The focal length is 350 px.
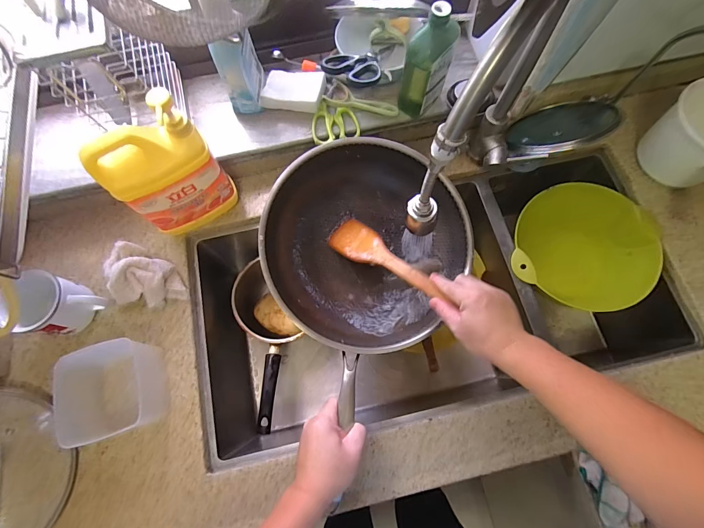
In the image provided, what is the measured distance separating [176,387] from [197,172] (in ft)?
1.105

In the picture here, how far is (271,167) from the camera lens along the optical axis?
0.683 m

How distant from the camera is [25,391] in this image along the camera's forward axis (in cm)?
55.2

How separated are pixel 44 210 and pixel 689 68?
1225 millimetres

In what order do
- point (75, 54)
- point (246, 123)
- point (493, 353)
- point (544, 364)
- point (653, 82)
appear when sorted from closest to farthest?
point (544, 364), point (493, 353), point (75, 54), point (246, 123), point (653, 82)

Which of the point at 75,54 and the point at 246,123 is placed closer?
the point at 75,54

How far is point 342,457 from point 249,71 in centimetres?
59.1

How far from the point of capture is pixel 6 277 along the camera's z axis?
36.3 centimetres

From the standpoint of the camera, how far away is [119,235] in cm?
64.1

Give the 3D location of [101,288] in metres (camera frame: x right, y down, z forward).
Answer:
(-0.439, 0.042, 0.611)

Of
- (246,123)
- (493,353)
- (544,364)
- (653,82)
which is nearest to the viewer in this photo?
(544,364)

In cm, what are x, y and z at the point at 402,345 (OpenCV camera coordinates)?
(7.6, 12.4, 52.9)

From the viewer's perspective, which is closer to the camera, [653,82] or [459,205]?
[459,205]

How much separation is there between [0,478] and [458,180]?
2.877 ft

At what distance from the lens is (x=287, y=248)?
558mm

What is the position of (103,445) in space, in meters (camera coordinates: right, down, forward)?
(-0.376, 0.274, 0.527)

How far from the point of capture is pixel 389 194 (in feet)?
2.028

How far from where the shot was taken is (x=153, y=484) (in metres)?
0.511

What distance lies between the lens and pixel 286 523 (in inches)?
15.42

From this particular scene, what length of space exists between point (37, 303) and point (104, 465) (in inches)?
10.17

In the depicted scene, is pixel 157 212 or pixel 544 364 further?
pixel 157 212

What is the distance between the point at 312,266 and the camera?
1.937ft

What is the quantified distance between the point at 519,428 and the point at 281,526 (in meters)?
0.362
